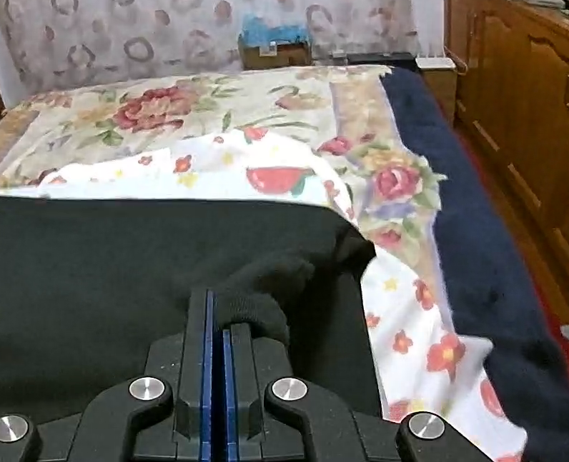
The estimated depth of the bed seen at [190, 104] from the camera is 1.3 m.
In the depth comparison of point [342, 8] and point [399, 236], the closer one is point [399, 236].
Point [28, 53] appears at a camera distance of 1.9 m.
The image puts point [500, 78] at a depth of 1.5 m.
